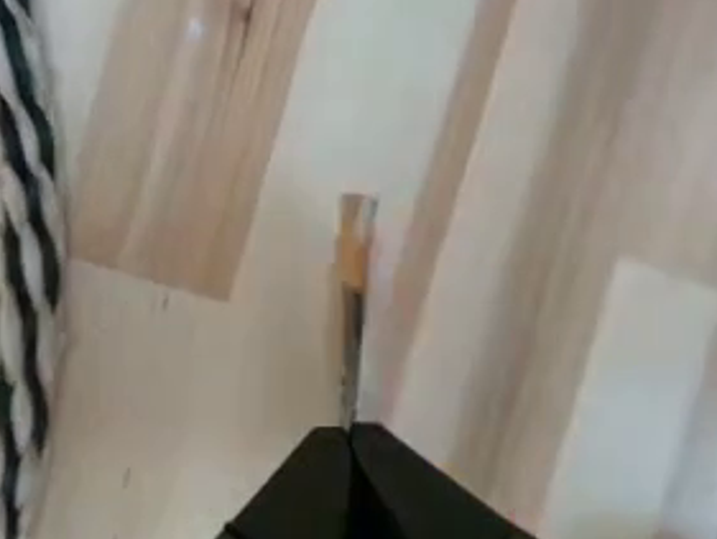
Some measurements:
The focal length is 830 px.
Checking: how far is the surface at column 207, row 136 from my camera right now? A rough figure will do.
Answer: 16 centimetres
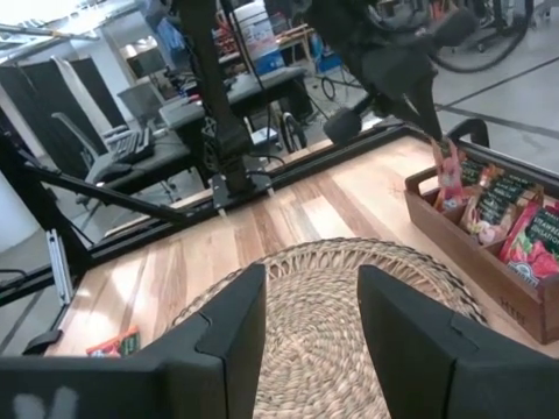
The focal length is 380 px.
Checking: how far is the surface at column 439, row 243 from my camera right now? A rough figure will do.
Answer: 45 centimetres
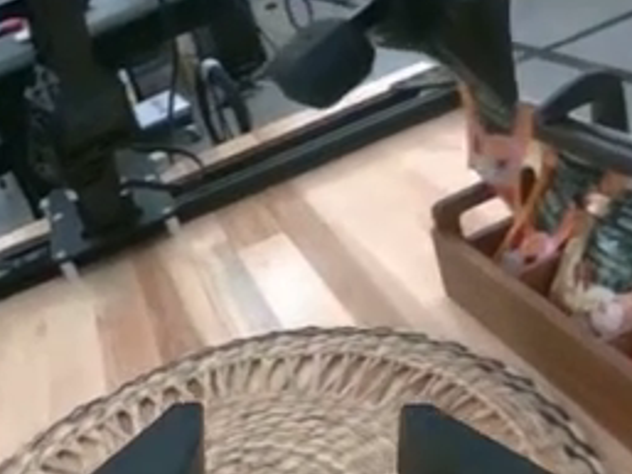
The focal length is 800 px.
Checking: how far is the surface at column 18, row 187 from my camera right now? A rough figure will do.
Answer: 108 centimetres
